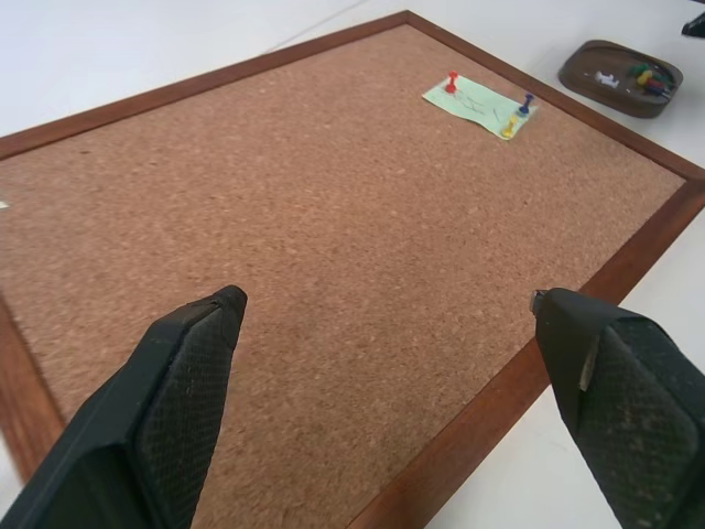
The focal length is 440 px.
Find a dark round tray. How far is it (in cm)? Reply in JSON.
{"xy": [608, 68], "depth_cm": 36.5}
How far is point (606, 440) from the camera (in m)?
0.07
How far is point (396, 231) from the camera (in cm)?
23.0
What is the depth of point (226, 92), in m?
0.29
